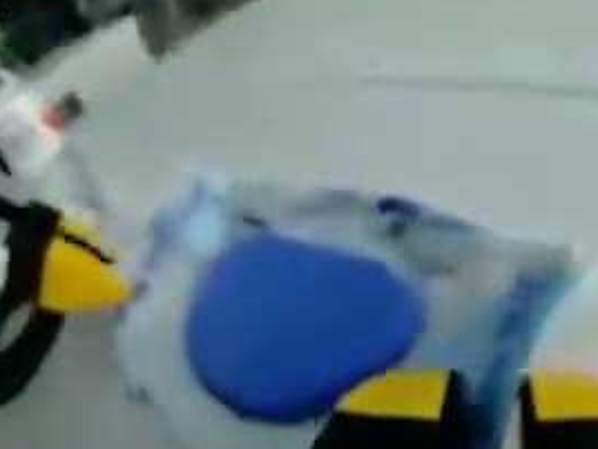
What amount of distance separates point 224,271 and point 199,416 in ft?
0.24

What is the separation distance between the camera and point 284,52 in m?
0.48

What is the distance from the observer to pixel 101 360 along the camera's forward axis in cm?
22.8

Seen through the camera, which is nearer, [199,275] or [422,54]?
[199,275]

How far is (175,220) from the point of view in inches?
9.79

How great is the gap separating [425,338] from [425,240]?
4.6 centimetres

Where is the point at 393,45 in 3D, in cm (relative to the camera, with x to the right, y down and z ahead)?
(7.5, -15.1, 37.7)

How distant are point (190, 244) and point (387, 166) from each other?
0.11 meters

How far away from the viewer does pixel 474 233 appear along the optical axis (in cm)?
16.6

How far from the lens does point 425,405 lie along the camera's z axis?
91mm

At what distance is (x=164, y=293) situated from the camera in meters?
0.23

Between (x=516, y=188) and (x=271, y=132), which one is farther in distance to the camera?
(x=271, y=132)

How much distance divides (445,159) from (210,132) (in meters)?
0.22

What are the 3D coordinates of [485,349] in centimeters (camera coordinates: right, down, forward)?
(5.0, 3.7, 12.5)

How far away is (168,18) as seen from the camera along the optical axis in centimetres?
490.5

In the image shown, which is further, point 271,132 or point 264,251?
point 271,132

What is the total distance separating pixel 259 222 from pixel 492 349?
13.8cm

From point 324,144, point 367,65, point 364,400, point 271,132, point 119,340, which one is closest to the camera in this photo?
point 364,400

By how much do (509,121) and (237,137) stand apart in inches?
8.01

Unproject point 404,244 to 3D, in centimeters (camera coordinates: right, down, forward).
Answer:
(4.0, 0.8, 17.9)

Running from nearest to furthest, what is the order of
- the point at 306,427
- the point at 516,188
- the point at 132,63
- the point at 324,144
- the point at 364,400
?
the point at 364,400 → the point at 306,427 → the point at 516,188 → the point at 324,144 → the point at 132,63

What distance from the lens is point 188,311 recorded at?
8.35 inches

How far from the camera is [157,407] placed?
19.0cm
